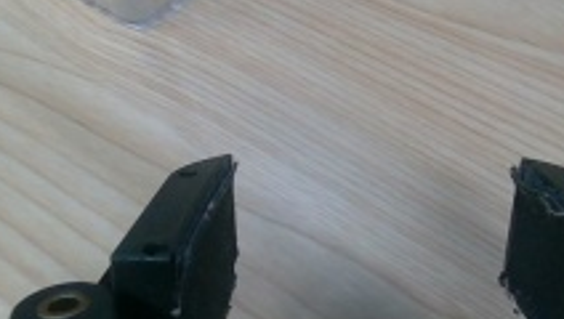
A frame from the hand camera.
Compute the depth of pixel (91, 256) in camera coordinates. 13.4 centimeters
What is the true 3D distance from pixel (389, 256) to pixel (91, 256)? 6.8 centimeters
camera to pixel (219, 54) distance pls 16.5 centimeters
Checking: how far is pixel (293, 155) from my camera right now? 14.7 centimeters
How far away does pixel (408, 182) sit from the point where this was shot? 14.1 centimeters
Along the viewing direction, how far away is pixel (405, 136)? 14.8 centimeters
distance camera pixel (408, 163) 14.4 centimeters
